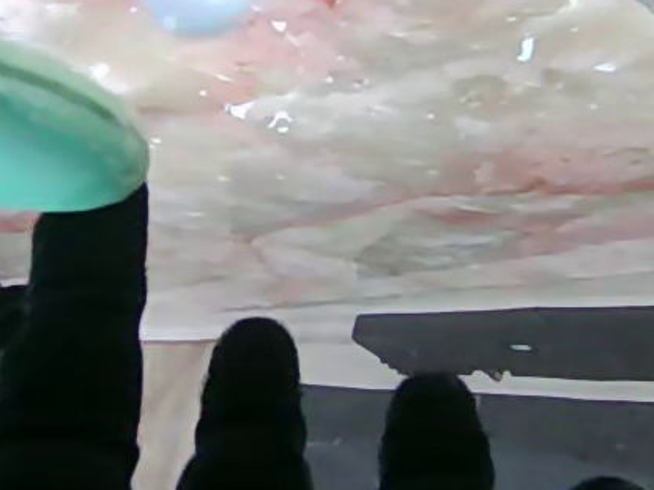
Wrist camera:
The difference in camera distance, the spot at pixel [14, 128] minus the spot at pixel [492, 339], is -50.3 centimetres.
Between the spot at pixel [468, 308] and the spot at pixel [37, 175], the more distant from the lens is the spot at pixel [468, 308].
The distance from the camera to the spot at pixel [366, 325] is 65.6 centimetres.
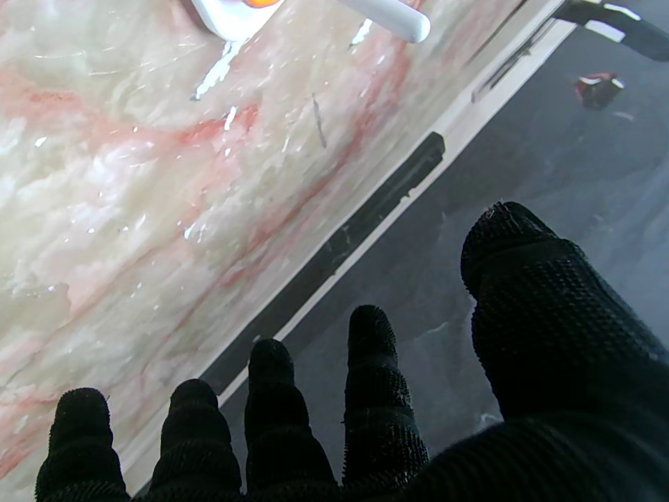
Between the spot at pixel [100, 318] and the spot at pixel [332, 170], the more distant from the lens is the spot at pixel [332, 170].
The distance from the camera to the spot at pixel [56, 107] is 14.9 centimetres.
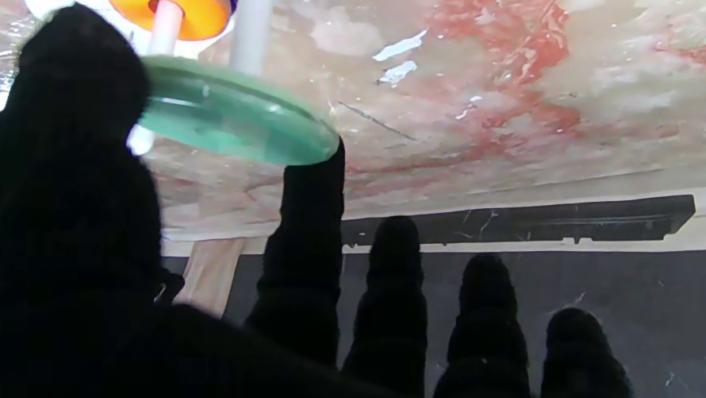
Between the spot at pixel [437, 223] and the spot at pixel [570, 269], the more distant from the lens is the spot at pixel [437, 223].
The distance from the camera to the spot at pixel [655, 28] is 23.4 centimetres.
